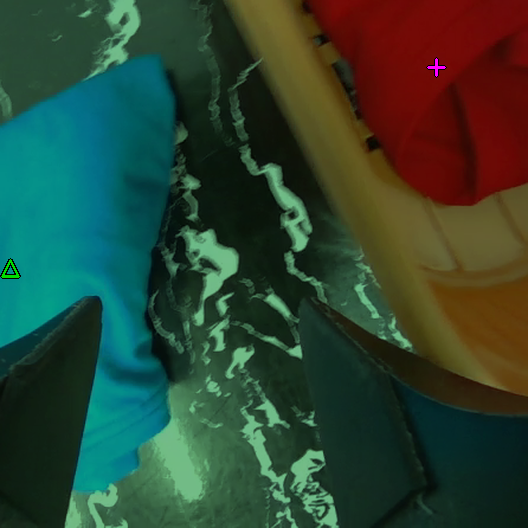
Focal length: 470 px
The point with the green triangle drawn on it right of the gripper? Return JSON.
{"result": false}
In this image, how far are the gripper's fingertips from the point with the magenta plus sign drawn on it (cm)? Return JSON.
{"result_cm": 14.0}
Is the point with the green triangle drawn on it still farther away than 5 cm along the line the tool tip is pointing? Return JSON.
{"result": true}
